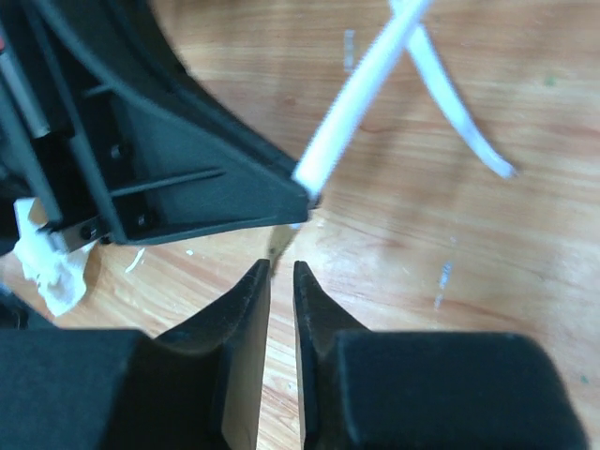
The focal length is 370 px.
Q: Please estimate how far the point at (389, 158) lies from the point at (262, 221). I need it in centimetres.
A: 10.0
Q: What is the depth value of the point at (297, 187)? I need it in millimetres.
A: 131
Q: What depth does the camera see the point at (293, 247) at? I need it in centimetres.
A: 23.9
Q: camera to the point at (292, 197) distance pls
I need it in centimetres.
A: 13.2
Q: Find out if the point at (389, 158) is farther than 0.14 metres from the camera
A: yep
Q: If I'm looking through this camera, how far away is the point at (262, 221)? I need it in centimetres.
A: 14.0
